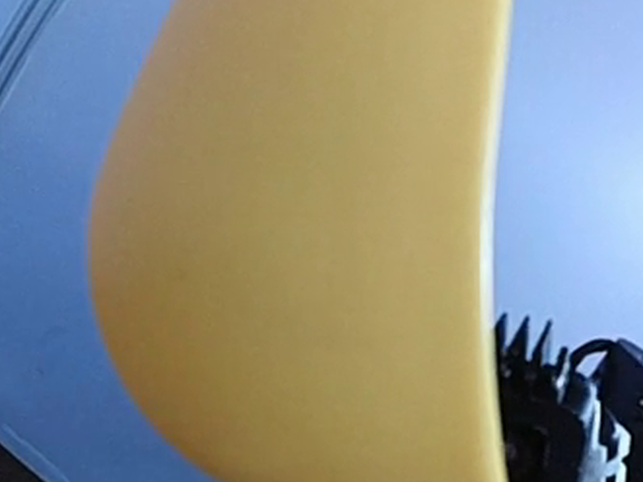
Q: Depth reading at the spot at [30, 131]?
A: around 30.1 in
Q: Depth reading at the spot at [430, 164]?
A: around 2.5 in
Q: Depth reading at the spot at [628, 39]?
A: around 25.2 in
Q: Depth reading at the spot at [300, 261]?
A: around 2.6 in
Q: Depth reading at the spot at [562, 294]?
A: around 25.8 in
